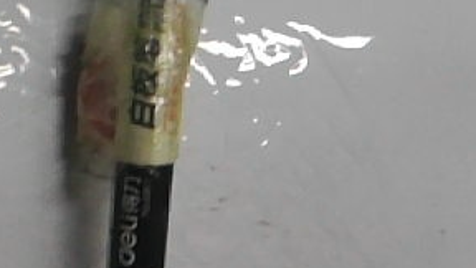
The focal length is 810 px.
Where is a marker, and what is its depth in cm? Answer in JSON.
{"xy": [154, 63], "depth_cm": 17.1}
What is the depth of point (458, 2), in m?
0.26
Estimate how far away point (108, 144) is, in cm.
18.8
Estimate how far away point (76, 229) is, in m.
0.22
